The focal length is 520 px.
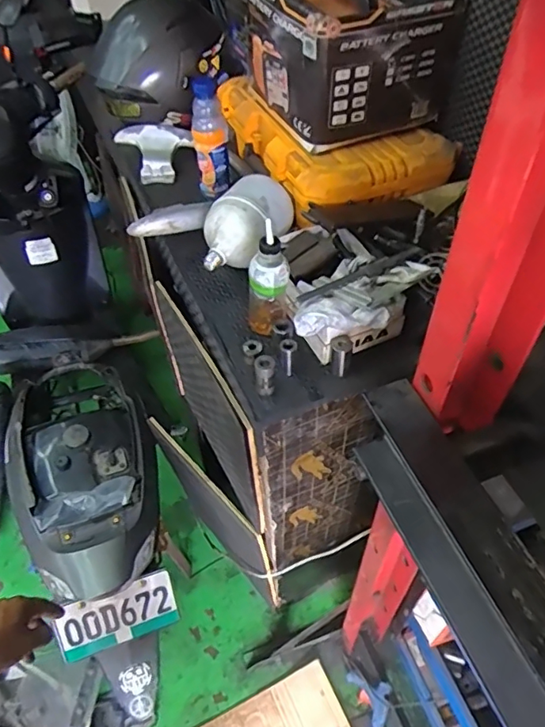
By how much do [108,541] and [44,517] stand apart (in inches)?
5.86

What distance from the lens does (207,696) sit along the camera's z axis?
1.304 metres

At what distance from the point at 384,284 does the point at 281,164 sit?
342mm

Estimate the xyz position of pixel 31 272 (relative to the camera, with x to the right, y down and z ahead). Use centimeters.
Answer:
(-73.8, -28.0, 160.5)

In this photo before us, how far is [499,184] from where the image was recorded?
0.359 meters

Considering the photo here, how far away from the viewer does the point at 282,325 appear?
762 mm

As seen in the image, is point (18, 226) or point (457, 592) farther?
point (18, 226)

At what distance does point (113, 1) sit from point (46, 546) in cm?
149.9

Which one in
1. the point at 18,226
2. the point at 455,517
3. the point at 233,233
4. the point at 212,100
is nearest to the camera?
the point at 455,517

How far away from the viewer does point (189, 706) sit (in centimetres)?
128.4

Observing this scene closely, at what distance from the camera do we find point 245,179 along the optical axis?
0.891 m

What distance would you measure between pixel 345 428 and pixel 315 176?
42.1cm

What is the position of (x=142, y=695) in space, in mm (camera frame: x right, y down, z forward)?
(-276, 704, 1112)

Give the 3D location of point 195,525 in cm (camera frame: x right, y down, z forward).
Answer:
(-23.1, 48.4, 156.9)

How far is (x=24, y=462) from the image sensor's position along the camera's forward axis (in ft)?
3.747

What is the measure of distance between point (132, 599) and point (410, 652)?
2.202 ft

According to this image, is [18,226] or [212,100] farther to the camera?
[18,226]

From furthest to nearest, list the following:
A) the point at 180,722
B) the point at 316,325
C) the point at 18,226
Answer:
the point at 18,226 → the point at 180,722 → the point at 316,325

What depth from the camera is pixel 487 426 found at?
1.933ft

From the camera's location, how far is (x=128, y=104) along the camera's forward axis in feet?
3.526

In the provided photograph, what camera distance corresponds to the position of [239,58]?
1.200m

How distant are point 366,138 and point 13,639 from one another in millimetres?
915
